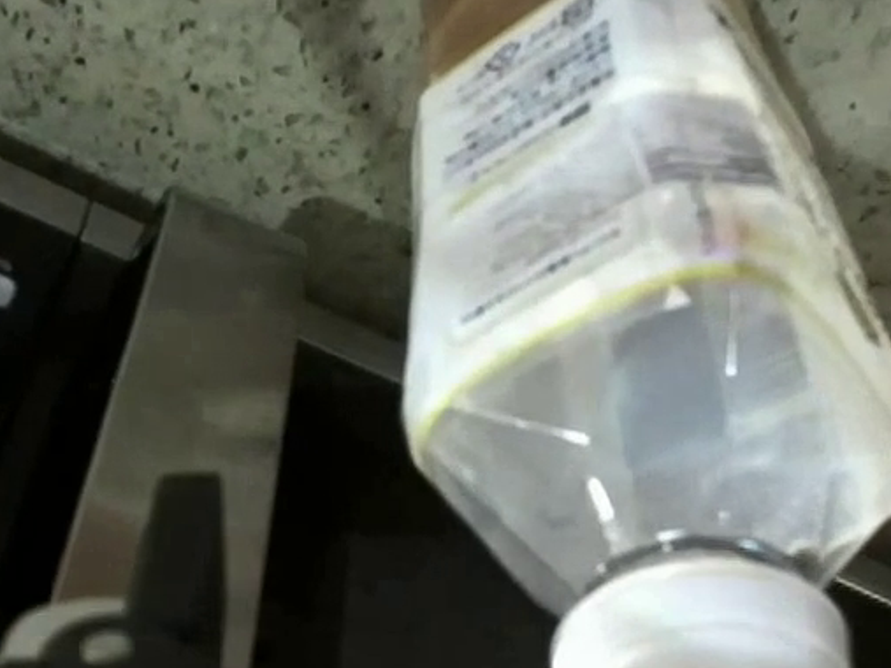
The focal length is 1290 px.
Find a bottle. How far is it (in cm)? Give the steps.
Position in the image: (656, 391)
Endpoints: (410, 439), (855, 258)
Span in the image = sqrt((855 - 410)^2 + (439 - 258)^2) = 480 px
Actual span ≈ 6.3 cm
Depth = focal length * actual span / span in the image = 1290 * 6.3 / 480 = 16.9 cm
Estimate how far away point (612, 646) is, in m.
0.158
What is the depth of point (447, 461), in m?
0.175
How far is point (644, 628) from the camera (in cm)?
15.7
